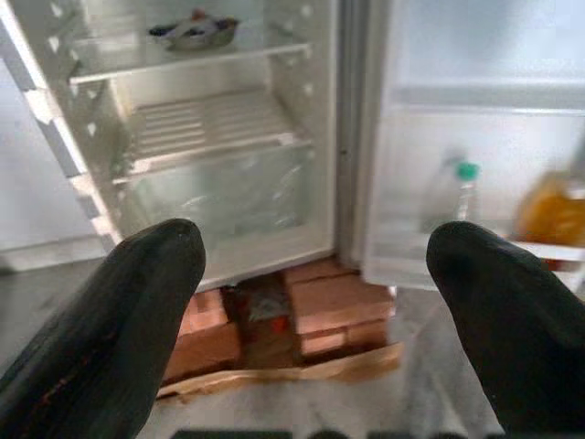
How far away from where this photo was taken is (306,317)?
747 millimetres

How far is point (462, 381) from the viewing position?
817mm

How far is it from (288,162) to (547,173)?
44.2 cm

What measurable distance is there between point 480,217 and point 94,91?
69.3 cm

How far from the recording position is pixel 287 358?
86.3 centimetres

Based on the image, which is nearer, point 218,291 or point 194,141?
point 194,141

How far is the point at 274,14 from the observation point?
72.0 centimetres

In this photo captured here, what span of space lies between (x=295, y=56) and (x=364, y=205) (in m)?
0.306

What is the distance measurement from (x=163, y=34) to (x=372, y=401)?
0.814 metres

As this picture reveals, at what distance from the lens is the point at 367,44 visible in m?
0.490

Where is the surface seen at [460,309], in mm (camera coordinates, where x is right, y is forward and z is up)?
(39, 88, -21)

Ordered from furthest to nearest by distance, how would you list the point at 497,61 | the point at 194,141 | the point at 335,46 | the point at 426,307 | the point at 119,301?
the point at 426,307 > the point at 194,141 > the point at 335,46 > the point at 497,61 > the point at 119,301

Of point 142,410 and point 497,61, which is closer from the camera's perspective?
point 142,410

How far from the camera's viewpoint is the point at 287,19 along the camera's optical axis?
0.669 meters

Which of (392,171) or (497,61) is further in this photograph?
(392,171)

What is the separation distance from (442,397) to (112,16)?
3.336ft

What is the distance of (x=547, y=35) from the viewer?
445 millimetres

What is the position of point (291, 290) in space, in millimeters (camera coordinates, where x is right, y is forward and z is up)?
(-5, 791, -150)

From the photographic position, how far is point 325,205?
75.2cm

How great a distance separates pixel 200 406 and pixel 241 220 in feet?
1.332

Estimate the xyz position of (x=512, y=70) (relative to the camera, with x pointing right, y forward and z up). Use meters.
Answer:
(0.283, 0.475, 0.193)

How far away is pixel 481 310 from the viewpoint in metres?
0.079

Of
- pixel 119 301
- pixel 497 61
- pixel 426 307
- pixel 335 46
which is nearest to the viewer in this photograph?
pixel 119 301
